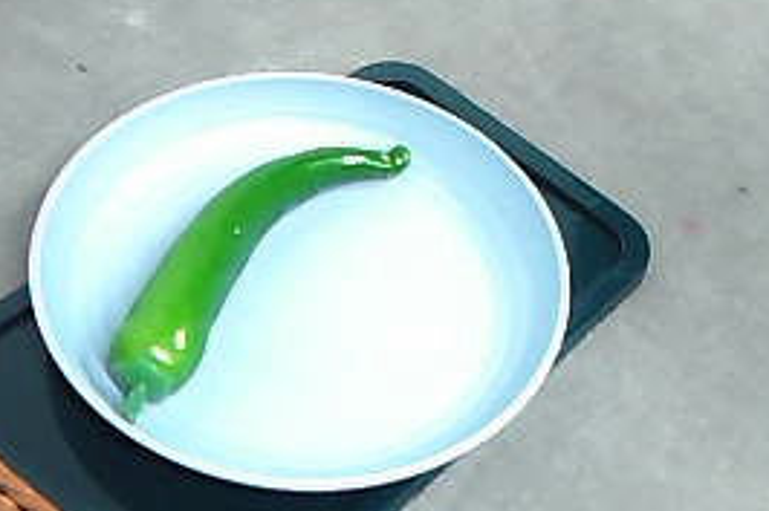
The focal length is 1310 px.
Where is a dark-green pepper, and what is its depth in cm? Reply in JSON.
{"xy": [154, 350], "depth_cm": 45.6}
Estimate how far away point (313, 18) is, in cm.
61.6
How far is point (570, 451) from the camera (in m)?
0.50
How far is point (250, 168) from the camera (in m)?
0.54
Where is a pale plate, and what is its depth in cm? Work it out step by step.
Pixel: (394, 321)
Opposite edges: (30, 281), (568, 281)
Span in pixels = 568 − 30 = 538 px
Actual span ≈ 20.2 cm
Depth = focal length × actual span ÷ span in pixels = 1310 × 20.2 ÷ 538 = 49.2 cm
